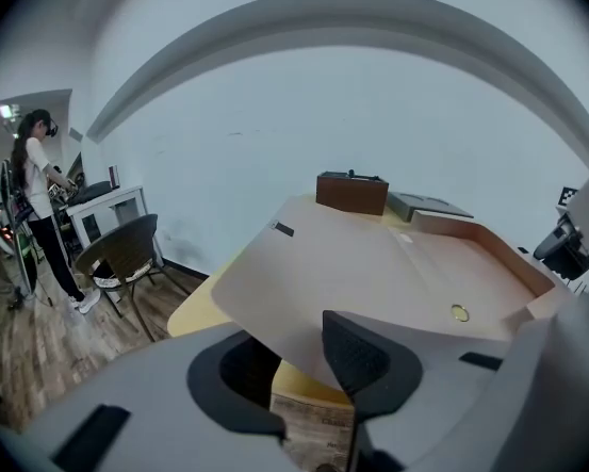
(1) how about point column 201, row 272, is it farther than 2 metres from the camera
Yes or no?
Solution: no
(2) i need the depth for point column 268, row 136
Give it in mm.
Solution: ~593 millimetres
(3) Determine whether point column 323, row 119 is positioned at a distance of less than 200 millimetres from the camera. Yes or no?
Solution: no
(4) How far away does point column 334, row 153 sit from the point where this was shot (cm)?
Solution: ~55.0 centimetres
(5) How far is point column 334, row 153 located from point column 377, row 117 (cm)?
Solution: ~20.3 centimetres
